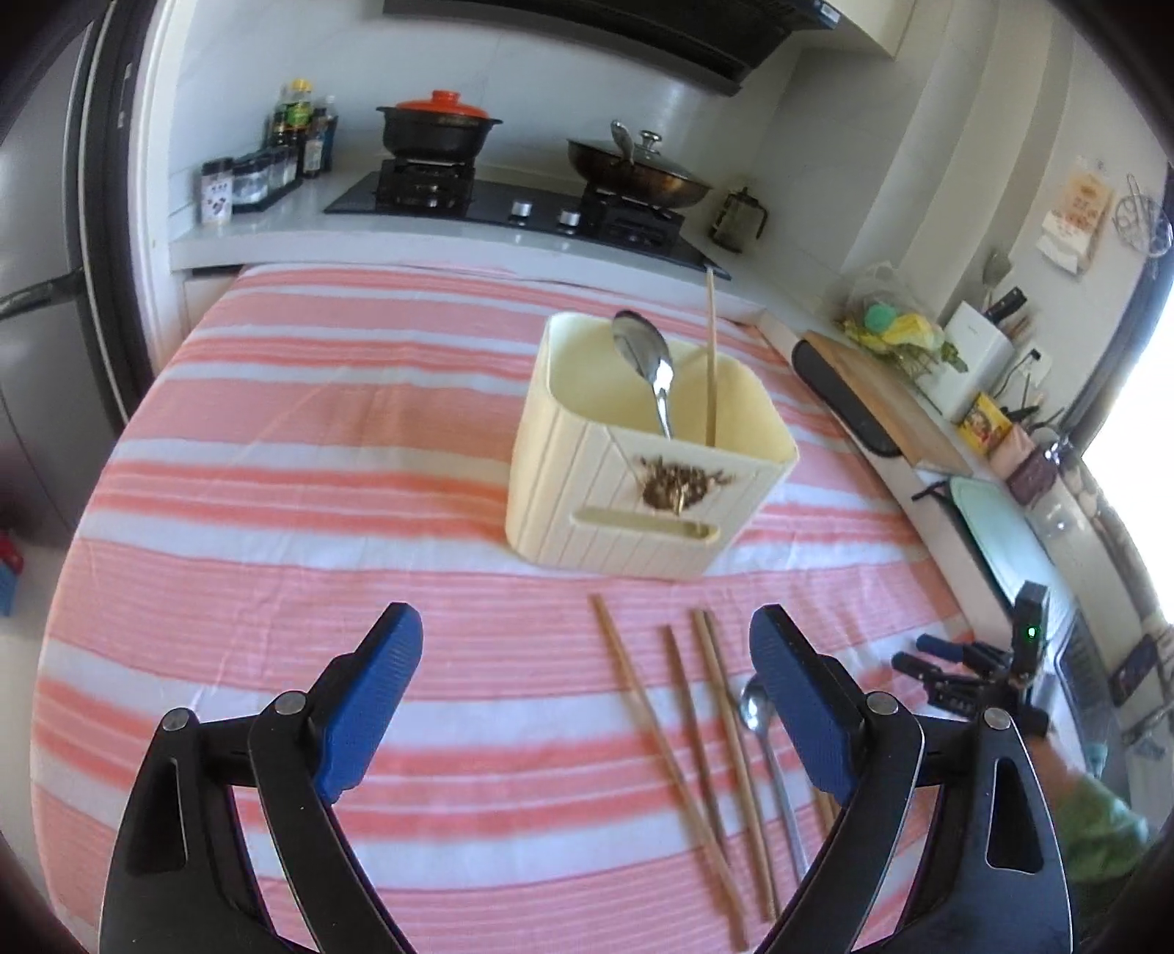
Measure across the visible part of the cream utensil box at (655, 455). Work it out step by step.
Physical size ≈ 17.6 cm
Endpoints: (625, 575), (684, 341)
Size in the image = √((684 - 625)² + (575 - 341)²) = 241 px
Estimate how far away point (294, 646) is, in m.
0.205
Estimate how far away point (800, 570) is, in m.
0.367
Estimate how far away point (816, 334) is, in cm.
66.4
